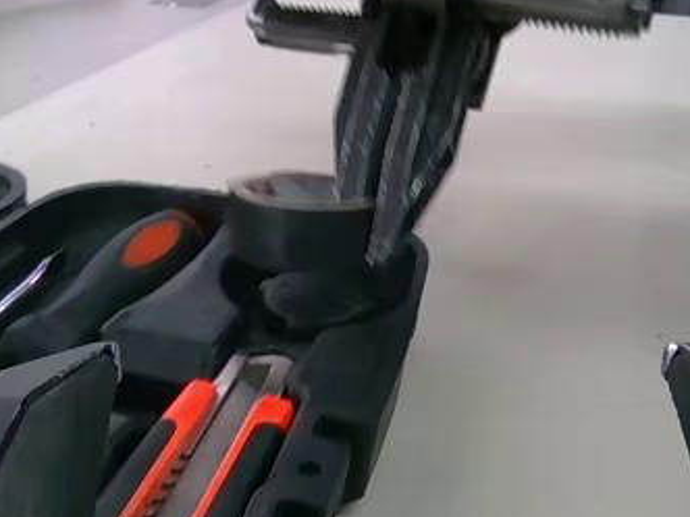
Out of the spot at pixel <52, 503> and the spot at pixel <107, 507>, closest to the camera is the spot at pixel <52, 503>.
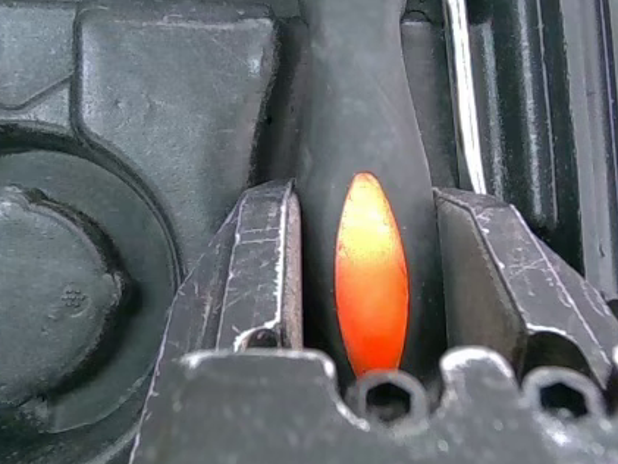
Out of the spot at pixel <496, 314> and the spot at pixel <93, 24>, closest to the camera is the spot at pixel <496, 314>.
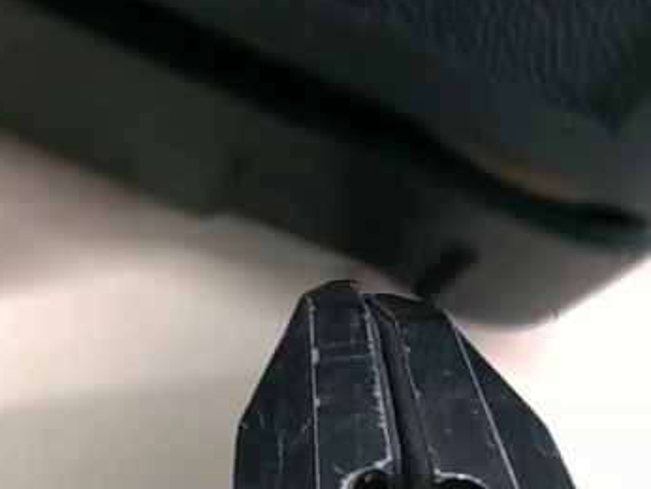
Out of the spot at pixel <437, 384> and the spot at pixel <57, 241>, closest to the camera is the spot at pixel <437, 384>.
